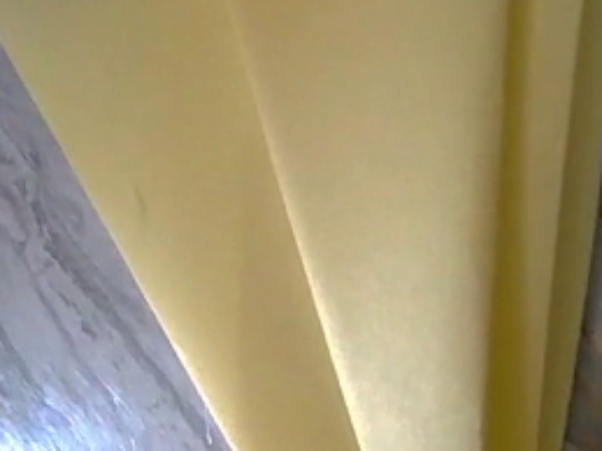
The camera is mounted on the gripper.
Of pixel <589, 5> and pixel <291, 129>, nearest the camera position is pixel <589, 5>.
Between pixel <459, 196> and pixel <589, 5>, the distance is 0.018 metres.
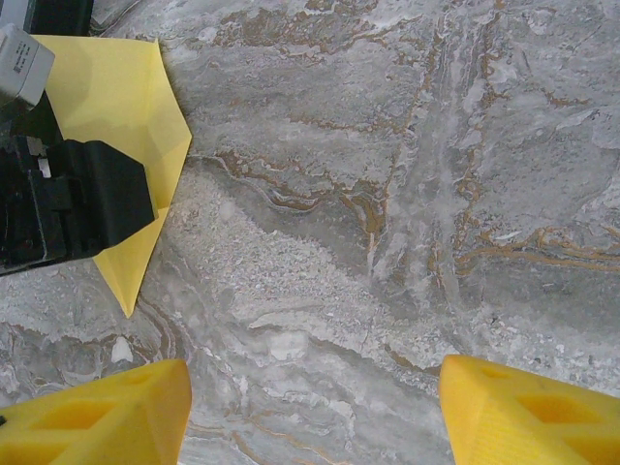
Of pixel <101, 361> and pixel <582, 236>, nearest the camera position is pixel <582, 236>.
Between pixel <582, 236> and pixel <140, 91>, the distance is 0.298 metres.
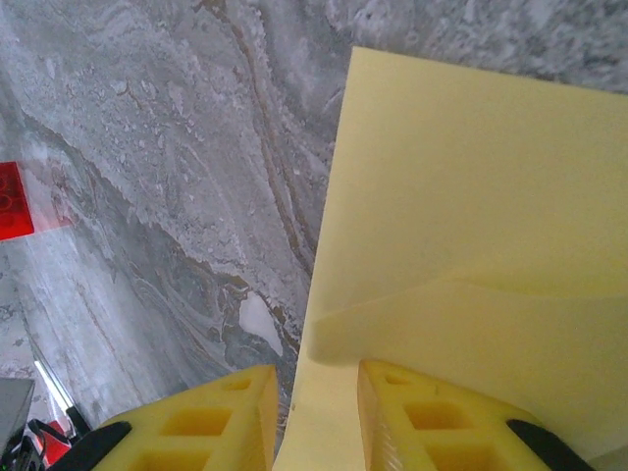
Of pixel <291, 148> and pixel <73, 86>, nearest the camera position is pixel <291, 148>.
Between pixel <541, 339> and pixel <291, 148>, the distance is 0.064 metres.
